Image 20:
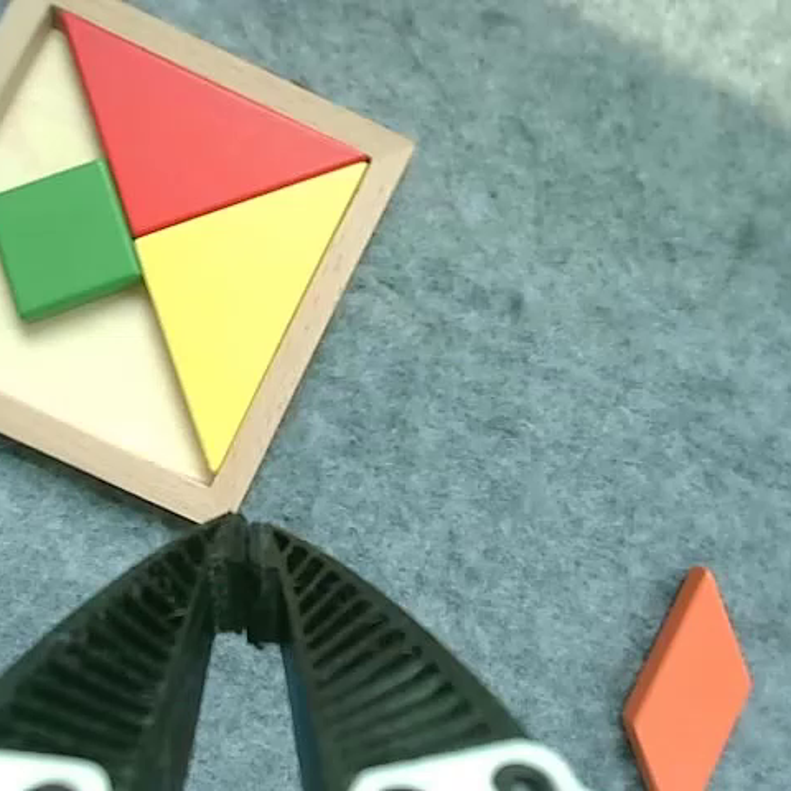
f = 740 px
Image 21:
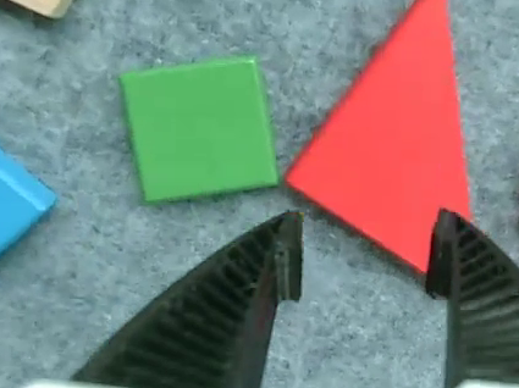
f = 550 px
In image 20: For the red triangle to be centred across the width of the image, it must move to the right.
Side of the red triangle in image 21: right.
